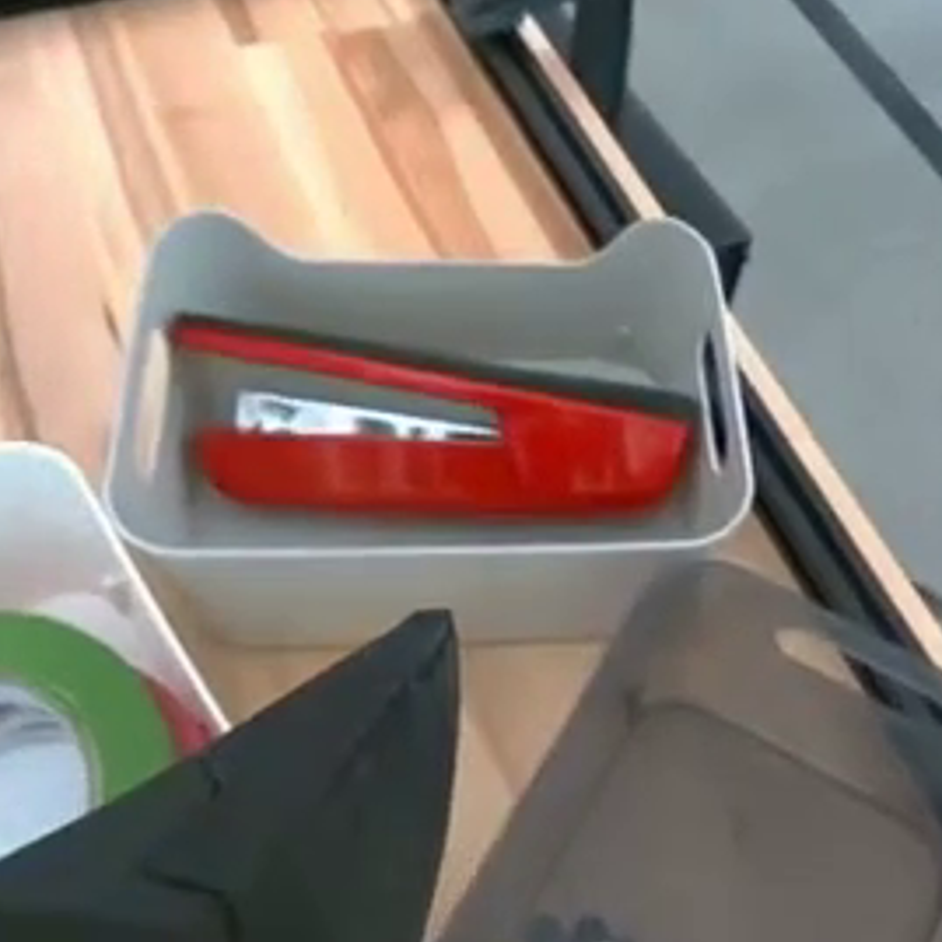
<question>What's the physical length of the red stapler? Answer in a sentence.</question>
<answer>The longest side of the red stapler is approximately 16.8 centimetres.</answer>
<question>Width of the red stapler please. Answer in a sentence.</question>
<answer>The width across the red stapler works out to 5.6 centimetres.</answer>
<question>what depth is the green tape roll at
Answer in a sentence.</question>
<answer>The distance from the camera to the green tape roll is 32.7 centimetres.</answer>
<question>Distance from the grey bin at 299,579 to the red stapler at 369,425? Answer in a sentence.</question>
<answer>Going straight from the red stapler at 369,425 to the grey bin at 299,579 covers 7.5 centimetres.</answer>
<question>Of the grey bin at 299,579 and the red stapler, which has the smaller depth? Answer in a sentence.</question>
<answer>Measured from the camera, the closer of the grey bin at 299,579 and the red stapler is the grey bin.</answer>
